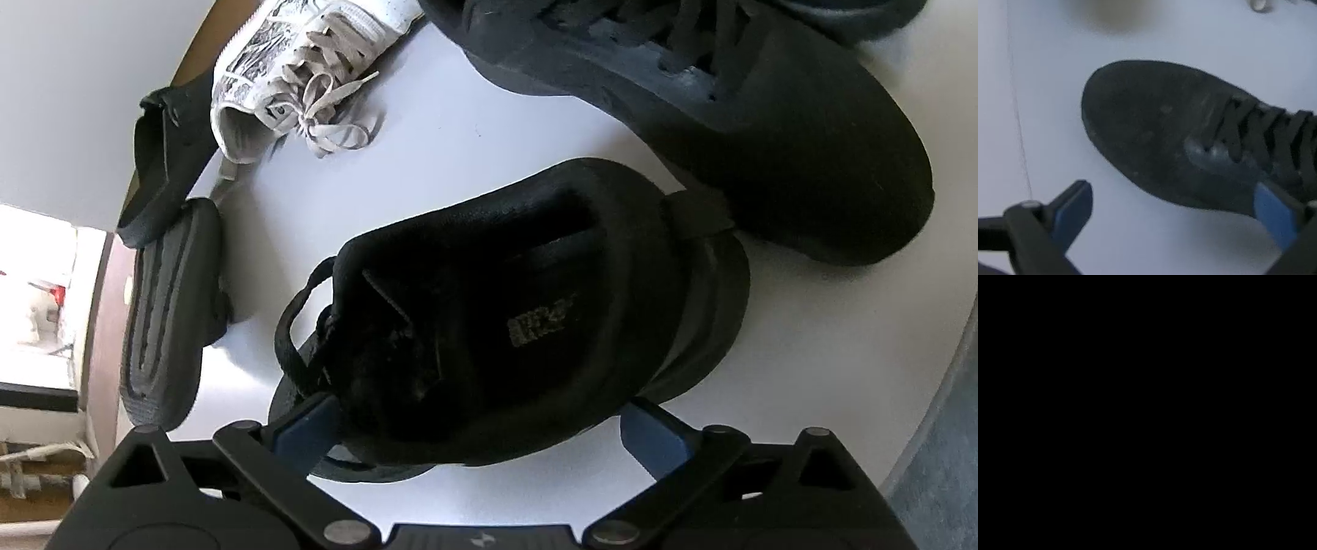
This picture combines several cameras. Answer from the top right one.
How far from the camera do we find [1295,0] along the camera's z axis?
40.4 centimetres

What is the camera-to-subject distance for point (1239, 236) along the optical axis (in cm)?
29.0

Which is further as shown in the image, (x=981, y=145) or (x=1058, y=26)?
(x=1058, y=26)

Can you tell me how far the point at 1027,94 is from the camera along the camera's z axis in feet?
0.926

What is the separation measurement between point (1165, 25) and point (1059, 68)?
11.6 cm

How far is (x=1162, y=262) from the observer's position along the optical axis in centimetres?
27.0

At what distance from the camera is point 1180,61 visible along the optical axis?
32.8cm

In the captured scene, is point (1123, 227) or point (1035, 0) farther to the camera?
point (1035, 0)

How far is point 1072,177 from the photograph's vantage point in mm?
273

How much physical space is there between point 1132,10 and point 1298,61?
197 millimetres

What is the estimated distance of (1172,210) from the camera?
0.285 metres

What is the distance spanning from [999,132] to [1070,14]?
5.17 inches

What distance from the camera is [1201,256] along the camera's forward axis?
278mm

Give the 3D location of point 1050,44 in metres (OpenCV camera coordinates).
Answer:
(-0.089, -0.082, 0.300)

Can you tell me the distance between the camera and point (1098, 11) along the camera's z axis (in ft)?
1.059

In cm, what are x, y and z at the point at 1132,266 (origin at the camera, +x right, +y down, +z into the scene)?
(-1.3, 10.2, 26.3)

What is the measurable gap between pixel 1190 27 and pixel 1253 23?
83 millimetres

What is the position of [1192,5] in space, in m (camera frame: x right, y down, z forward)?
(0.048, -0.140, 0.354)

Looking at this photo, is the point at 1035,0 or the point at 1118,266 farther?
the point at 1035,0

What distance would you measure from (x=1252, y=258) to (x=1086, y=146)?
17.2 centimetres

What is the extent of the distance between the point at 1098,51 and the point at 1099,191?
0.125 metres
